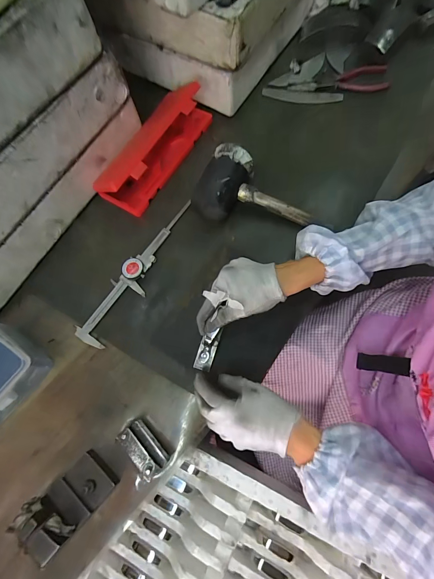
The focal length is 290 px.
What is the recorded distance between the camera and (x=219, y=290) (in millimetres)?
360

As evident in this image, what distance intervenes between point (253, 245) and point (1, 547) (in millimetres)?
574

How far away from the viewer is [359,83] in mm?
591

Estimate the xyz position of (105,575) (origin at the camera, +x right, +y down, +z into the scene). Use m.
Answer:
(-0.174, 0.446, 0.456)

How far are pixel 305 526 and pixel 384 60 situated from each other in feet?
2.784

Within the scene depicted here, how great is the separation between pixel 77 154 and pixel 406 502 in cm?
62.1

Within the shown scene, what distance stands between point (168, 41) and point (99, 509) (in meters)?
0.745

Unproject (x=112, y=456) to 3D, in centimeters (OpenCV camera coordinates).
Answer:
(-15.3, 24.4, 42.7)

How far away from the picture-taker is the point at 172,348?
46.5 centimetres

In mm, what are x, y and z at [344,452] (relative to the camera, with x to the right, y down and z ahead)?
(133, 170, 305)

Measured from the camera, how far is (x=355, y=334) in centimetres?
46.9

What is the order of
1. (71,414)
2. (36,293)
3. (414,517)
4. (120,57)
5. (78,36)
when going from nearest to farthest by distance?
1. (414,517)
2. (78,36)
3. (71,414)
4. (36,293)
5. (120,57)

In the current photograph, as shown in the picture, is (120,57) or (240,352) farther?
(120,57)

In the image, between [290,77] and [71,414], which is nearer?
[71,414]

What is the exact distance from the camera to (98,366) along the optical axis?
469mm

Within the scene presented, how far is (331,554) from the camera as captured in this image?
1.390ft

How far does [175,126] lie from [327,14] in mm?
404

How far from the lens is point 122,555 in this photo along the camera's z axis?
465 mm

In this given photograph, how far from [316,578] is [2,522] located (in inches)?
17.99

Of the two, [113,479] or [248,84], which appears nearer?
[113,479]

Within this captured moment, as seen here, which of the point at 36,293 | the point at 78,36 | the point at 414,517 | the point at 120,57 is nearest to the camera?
the point at 414,517

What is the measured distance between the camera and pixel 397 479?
0.299m

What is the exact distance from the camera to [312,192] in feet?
1.897
